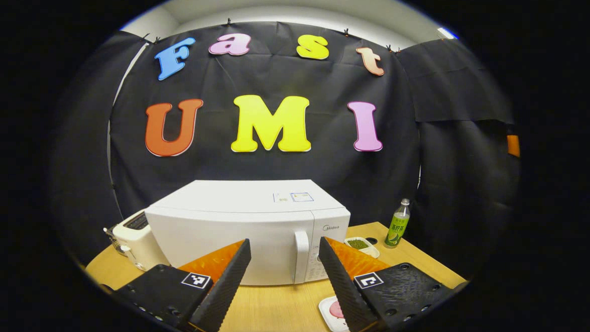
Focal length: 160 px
In the actual world, point <185, 147> is how far from point <406, 203> in mm?

894 mm.

How far back from the lens is point <185, 147> in mm?

581 mm.

Using depth, how far is point <386, 137> from point <303, 177> in mm?

558 mm.

Guess how far point <406, 203> is from the lens. Report lengths in mm.

423 mm.

